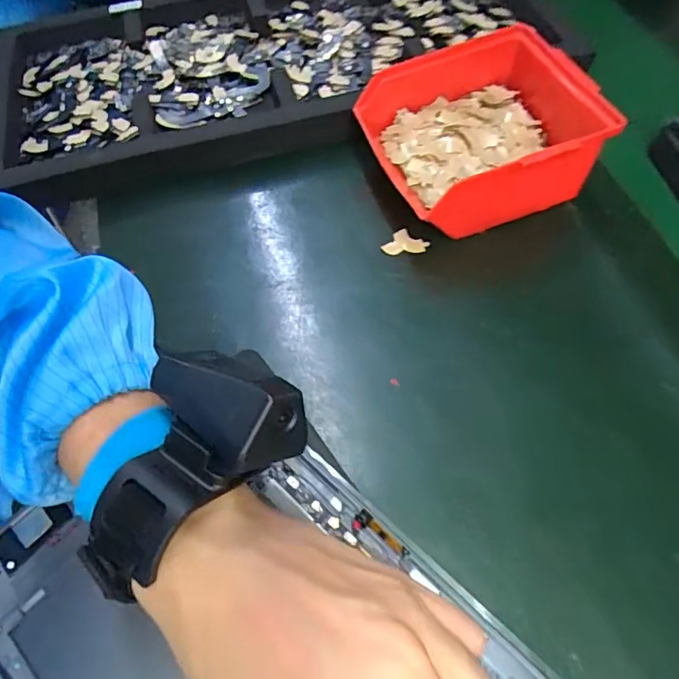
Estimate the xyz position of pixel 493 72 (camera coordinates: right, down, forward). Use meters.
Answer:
(0.112, -0.199, 0.387)

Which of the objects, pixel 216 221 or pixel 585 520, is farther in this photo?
pixel 216 221

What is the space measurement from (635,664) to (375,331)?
20.7 cm

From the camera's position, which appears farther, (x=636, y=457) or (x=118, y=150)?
(x=118, y=150)

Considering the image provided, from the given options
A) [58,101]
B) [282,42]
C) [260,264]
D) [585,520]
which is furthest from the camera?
[282,42]

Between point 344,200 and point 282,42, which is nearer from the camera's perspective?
point 344,200

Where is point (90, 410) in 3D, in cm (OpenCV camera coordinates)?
(-10.7, 3.0, 21.1)

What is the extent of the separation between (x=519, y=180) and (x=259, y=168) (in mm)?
185

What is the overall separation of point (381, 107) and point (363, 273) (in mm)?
133

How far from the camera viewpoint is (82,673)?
0.755 ft

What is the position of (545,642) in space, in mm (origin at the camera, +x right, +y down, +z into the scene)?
(94, 141, 256)

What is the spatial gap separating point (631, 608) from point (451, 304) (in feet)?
0.605

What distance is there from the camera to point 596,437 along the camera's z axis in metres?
0.308

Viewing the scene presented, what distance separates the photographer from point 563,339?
0.333 meters

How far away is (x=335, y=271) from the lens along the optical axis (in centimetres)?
35.9

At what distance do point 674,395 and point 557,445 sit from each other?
76 millimetres

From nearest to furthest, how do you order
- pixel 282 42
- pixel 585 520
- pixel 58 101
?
pixel 585 520 → pixel 58 101 → pixel 282 42

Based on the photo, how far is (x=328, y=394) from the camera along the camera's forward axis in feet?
1.032

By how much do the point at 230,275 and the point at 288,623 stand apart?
0.243 meters

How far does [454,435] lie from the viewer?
1.015ft

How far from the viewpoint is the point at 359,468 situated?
29.2 centimetres

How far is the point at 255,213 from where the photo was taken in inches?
14.86

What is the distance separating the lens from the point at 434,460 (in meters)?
0.301
